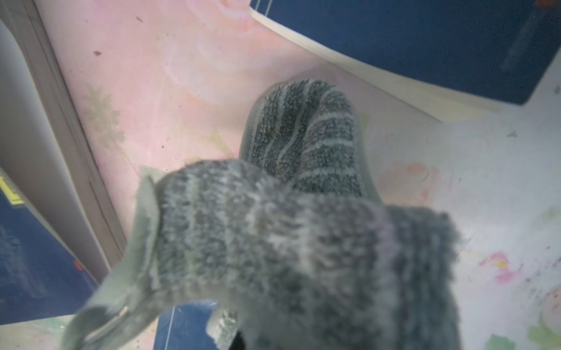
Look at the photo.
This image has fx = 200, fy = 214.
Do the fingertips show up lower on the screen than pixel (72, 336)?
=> No.
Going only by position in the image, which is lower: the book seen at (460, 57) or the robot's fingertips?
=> In the image, the robot's fingertips appear lower than the book seen at (460, 57).
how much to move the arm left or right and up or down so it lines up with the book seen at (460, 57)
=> Needs 0.084 m right and 0.094 m up to point at the book seen at (460, 57).
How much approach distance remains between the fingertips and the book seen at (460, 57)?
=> Something like 0.044 m.
